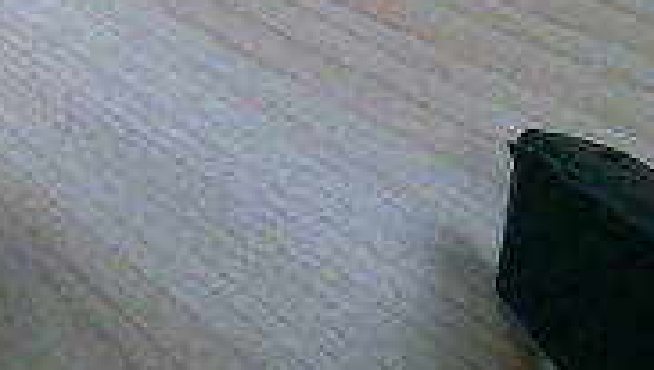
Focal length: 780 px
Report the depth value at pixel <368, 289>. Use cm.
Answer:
10.8
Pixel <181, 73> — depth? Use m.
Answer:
0.117
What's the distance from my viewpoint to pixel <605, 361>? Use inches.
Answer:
3.2
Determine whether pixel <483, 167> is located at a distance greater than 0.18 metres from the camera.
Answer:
no
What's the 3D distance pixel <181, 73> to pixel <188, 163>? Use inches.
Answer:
0.6
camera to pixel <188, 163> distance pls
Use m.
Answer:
0.111
